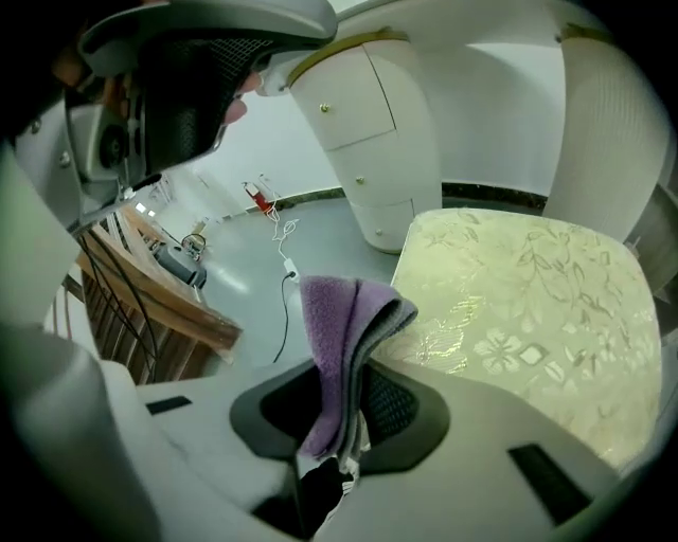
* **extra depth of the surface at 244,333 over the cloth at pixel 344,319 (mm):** 730
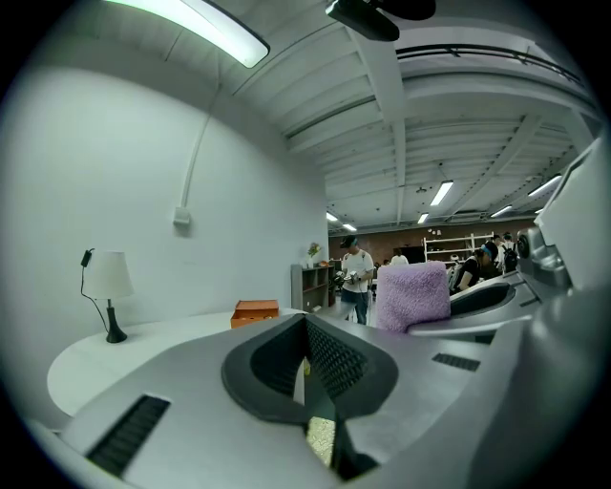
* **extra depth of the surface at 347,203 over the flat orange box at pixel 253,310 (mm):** 3071
